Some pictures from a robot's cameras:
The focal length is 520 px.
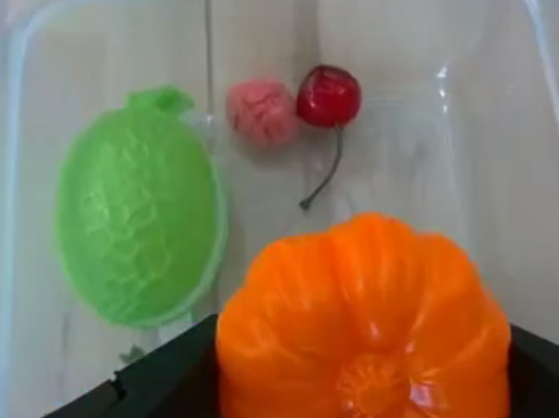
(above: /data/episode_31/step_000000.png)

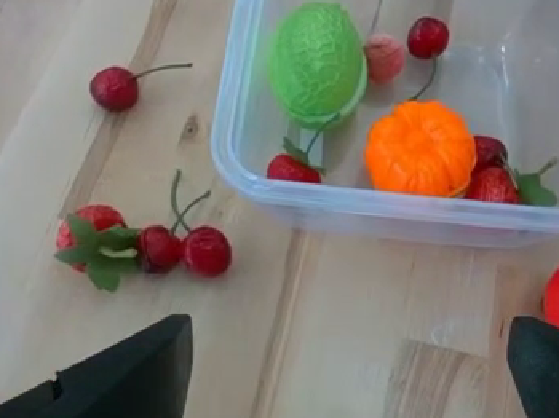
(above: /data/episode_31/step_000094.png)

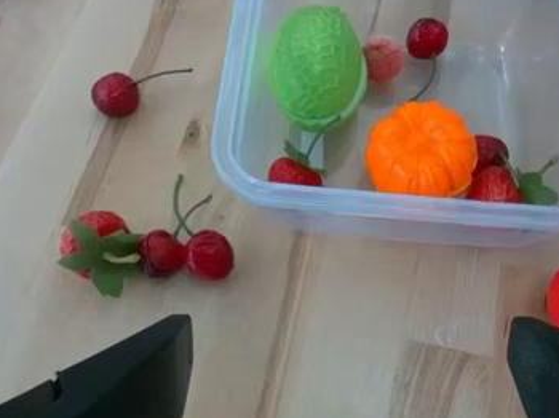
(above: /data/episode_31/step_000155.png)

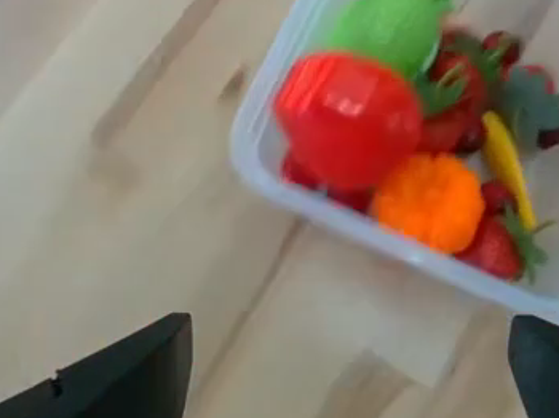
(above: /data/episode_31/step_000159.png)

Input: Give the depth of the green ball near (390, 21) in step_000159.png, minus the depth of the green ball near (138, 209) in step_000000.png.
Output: 10.2 centimeters
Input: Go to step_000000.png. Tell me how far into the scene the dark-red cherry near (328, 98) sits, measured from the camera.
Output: 18.2 centimeters
